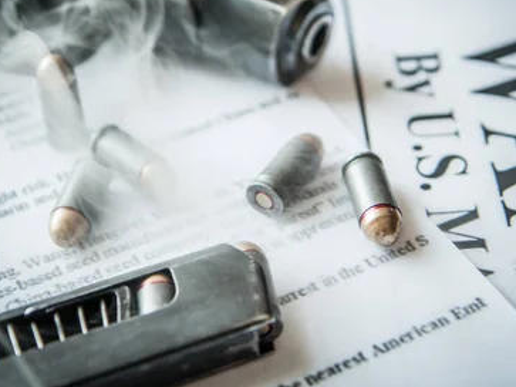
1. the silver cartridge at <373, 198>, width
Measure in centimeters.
1.0
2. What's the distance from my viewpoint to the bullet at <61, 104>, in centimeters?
32.8
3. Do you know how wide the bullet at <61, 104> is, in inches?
0.4
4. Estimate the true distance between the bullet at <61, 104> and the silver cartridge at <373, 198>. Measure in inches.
3.3
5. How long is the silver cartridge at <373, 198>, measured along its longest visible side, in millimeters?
23
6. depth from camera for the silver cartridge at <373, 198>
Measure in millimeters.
311
